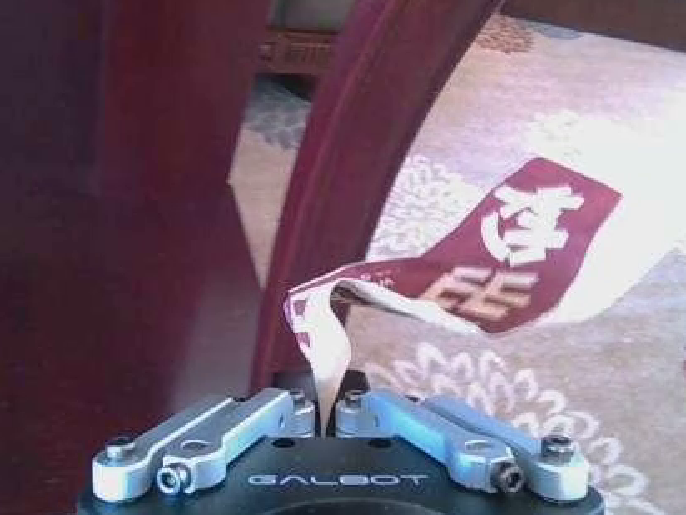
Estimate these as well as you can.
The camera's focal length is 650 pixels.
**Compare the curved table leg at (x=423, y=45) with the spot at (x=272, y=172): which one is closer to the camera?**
The curved table leg at (x=423, y=45).

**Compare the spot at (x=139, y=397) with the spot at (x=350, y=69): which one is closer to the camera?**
The spot at (x=350, y=69).

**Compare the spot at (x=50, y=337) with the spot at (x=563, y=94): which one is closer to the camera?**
The spot at (x=50, y=337).

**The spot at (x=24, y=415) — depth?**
About 613mm.

